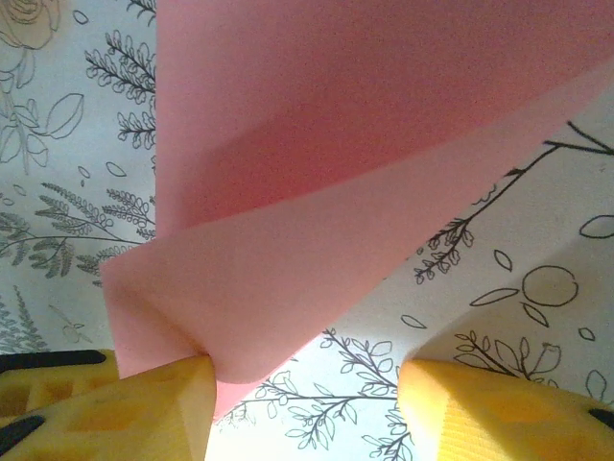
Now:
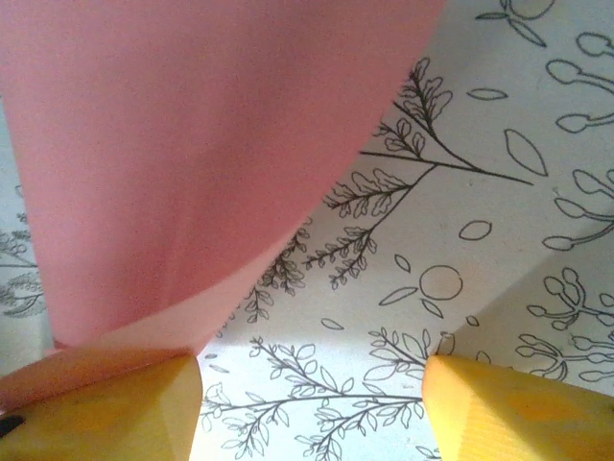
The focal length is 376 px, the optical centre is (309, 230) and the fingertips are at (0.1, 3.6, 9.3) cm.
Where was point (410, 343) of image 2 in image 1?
[503, 351]
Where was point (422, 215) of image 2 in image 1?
[534, 206]
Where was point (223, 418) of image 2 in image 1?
[288, 406]
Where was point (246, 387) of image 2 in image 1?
[314, 378]
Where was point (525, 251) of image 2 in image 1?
out of view
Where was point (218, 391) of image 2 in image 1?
[285, 379]
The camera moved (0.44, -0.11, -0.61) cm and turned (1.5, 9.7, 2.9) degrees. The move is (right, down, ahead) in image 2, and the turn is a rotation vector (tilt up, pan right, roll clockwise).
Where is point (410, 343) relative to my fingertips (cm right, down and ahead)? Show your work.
Same point in image 1: (503, 351)
Lens distortion: small, but the parallax is too slight for a reliable depth
Depth by eye ≈ 8.9 cm
Right of the camera = (x − centre x) × depth / focal length = (410 − 309) × 8.9 / 376 = 2.4 cm
Down from the camera = (y − centre y) × depth / focal length = (343 − 230) × 8.9 / 376 = 2.7 cm
Offset = (right, down, depth) − fingertips = (2.4, 2.7, 8.9) − (0.1, 3.6, 9.3) = (2.3, -0.9, -0.4) cm
Would the fingertips close on that exact spot? maybe
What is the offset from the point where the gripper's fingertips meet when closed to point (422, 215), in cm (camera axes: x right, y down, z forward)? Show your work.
Same point in image 1: (534, 206)
Lens distortion: small
With the camera's turn undone = (534, 206) rotated by (-1.5, -9.7, -2.9) degrees = (453, 208)
Disparity in x = 453 − 422 = 31 px
Pixels from centre = 453 − 309 = 144 px
Depth = (focal length × move right − pixels from centre × move ahead) / disparity = (376 × 0.44 − 144 × (-0.61)) / 31 = (165.44 − (-87.84)) / 31 = 253.28 / 31 = 8.2 cm
Right of the camera = (x − centre x) × depth / focal length = (422 − 309) × 8.2 / 376 = 2.5 cm
Down from the camera = (y − centre y) × depth / focal length = (215 − 230) × 8.2 / 376 = -0.3 cm
Offset = (right, down, depth) − fingertips = (2.5, -0.3, 8.2) − (0.1, 3.6, 9.3) = (2.4, -3.9, -1.1) cm
Would the fingertips close on that exact spot? no
